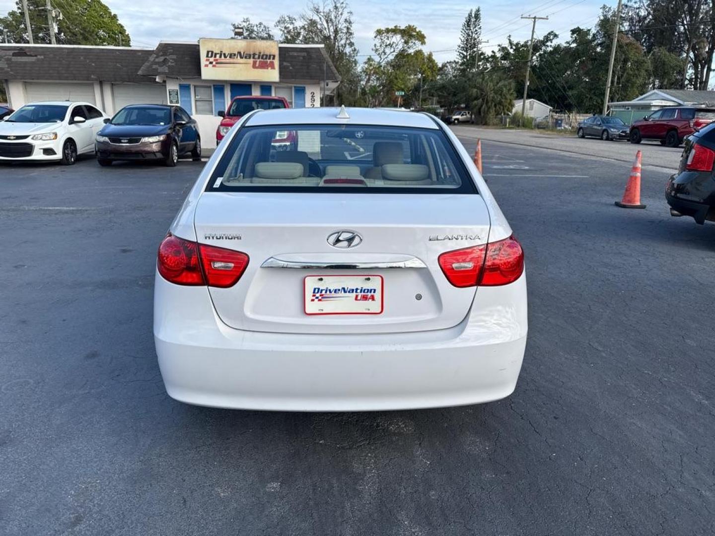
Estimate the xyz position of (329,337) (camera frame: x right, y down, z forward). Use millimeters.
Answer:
(-119, 300, 2516)

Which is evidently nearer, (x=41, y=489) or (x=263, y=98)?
(x=41, y=489)

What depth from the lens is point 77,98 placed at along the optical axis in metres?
27.0

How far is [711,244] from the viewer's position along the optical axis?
709cm

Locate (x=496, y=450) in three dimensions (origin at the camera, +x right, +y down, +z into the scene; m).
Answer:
(0.70, 0.92, 2.91)

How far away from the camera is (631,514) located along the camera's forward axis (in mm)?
2459

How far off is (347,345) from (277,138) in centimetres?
166

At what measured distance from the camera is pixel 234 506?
2486 mm

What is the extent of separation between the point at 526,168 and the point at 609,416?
13.2 meters

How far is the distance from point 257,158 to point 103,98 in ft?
86.5

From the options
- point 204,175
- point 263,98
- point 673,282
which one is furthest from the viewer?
point 263,98

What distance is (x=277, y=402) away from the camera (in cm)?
256

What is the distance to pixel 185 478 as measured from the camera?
266cm

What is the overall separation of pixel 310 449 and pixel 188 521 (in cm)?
70

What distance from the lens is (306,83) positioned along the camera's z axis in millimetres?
24719

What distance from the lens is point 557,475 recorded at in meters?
2.72

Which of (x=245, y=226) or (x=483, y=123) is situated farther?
(x=483, y=123)

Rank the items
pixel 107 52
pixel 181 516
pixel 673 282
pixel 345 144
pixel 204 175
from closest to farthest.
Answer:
pixel 181 516
pixel 204 175
pixel 345 144
pixel 673 282
pixel 107 52

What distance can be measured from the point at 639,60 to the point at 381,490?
7017 centimetres

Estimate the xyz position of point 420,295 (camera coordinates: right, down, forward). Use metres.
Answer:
(0.27, 0.12, 2.54)

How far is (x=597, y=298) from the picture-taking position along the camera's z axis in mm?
5133

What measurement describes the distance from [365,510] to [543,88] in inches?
3366

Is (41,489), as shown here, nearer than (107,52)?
Yes
